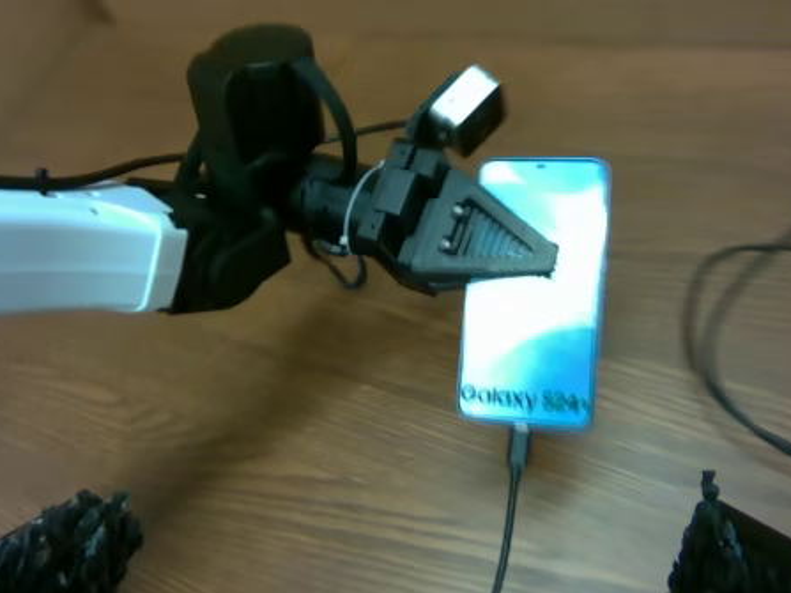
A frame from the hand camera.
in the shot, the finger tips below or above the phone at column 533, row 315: below
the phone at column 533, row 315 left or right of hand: right
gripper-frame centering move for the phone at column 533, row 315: right 68mm, down 61mm
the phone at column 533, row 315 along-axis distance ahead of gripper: 220mm
